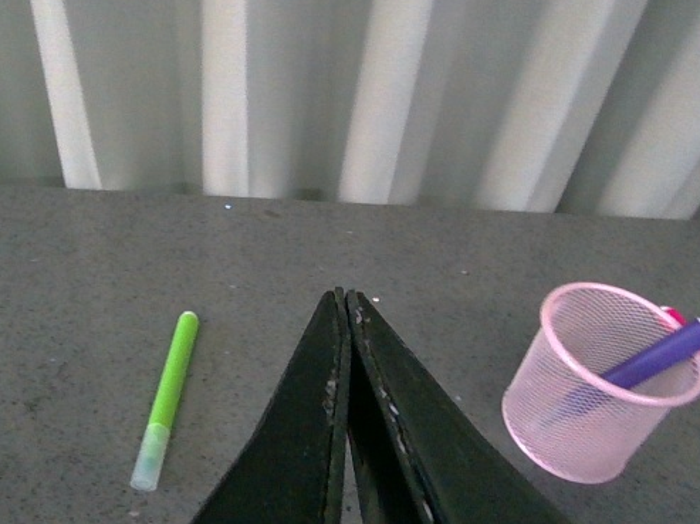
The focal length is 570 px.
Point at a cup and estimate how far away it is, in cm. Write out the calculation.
Pixel: (572, 421)
Endpoints: (521, 447), (659, 309)
Apparent size = sqrt((659 - 521)^2 + (447 - 309)^2) = 195 px
Physical size: about 12.5 cm
Distance from the camera = focal length * physical size / apparent size = 570 * 12.5 / 195 = 36.5 cm
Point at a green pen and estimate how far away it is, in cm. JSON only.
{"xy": [152, 449], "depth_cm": 34.6}
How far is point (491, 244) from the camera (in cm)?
56.5
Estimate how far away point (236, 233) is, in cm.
55.0
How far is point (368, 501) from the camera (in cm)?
7.9
